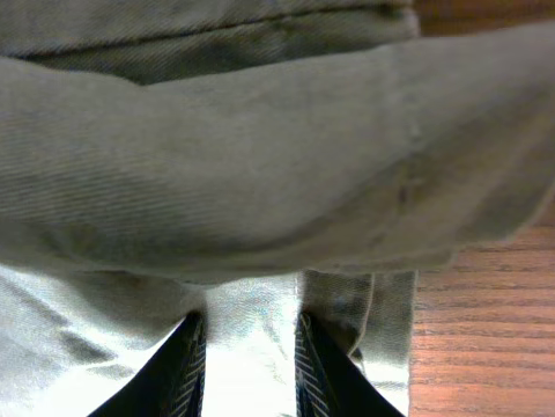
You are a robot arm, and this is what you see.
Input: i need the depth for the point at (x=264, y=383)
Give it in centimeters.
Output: ~11cm
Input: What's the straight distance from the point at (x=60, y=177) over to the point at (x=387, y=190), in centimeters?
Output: ~7cm
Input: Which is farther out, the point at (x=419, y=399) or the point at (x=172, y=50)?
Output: the point at (x=419, y=399)
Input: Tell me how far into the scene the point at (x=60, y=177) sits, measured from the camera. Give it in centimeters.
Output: ~7cm
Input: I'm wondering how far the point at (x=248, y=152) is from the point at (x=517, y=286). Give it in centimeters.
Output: ~7cm
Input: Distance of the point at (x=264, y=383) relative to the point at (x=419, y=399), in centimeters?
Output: ~4cm
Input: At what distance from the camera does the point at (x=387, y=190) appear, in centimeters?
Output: ~7cm
